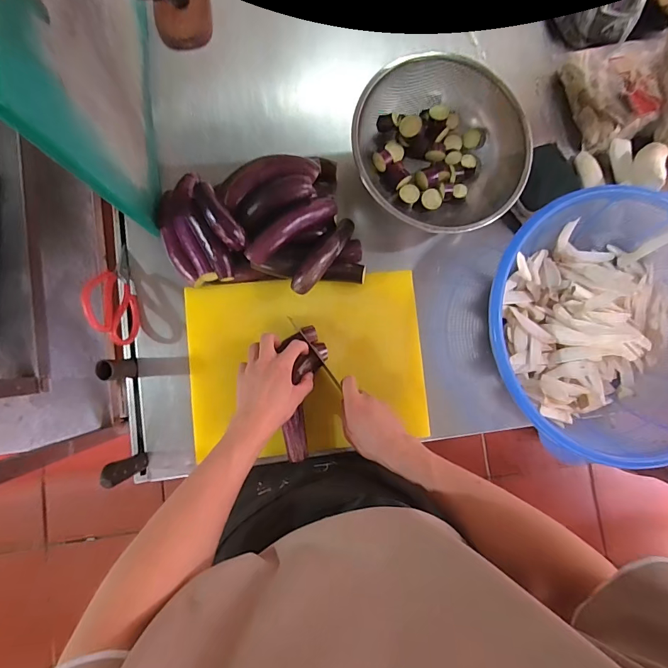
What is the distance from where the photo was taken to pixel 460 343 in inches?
28.62

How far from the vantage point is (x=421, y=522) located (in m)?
0.379

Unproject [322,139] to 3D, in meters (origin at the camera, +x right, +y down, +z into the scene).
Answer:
(-0.021, -0.370, 0.735)

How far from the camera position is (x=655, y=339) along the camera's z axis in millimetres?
705

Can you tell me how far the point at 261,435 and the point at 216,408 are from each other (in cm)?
18.3

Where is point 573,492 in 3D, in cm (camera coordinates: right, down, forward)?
(96.3, 63.5, 155.3)

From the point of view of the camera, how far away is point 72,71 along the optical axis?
0.454 meters

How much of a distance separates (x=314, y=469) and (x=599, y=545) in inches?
62.30

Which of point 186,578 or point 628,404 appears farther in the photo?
point 628,404

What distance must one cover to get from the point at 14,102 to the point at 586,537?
6.788 feet

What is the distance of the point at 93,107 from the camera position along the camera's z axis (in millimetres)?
492

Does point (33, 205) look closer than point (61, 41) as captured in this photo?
No

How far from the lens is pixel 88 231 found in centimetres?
128.0

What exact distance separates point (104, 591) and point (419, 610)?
0.272 metres

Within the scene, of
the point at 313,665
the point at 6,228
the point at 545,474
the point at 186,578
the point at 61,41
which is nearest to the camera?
the point at 313,665

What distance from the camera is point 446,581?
0.960 feet

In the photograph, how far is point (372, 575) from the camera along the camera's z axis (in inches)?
12.95

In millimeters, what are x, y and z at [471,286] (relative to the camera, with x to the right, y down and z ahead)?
(261, -90, 736)

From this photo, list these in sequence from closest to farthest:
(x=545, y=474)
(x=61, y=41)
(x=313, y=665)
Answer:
(x=313, y=665) < (x=61, y=41) < (x=545, y=474)

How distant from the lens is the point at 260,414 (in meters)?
0.518

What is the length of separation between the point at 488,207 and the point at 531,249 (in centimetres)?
11.1

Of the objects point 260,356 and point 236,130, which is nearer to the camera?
point 260,356

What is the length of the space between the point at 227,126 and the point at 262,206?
0.225 meters
